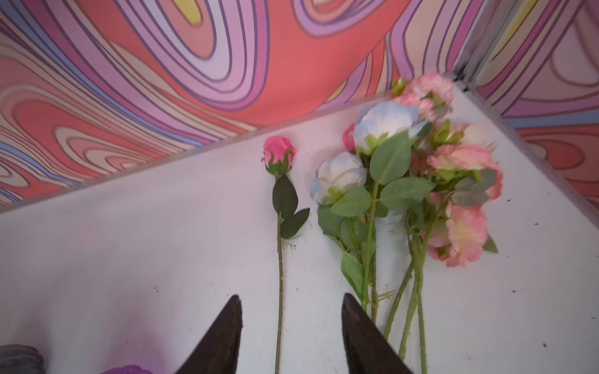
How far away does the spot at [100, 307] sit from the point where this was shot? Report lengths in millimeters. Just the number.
304

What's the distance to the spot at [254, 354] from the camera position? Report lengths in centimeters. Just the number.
24.2

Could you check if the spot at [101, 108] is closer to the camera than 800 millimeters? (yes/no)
Yes.

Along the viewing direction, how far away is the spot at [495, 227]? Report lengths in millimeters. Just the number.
259

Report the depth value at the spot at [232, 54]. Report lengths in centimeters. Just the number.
33.1

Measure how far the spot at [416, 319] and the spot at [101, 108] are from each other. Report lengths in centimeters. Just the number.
54.4

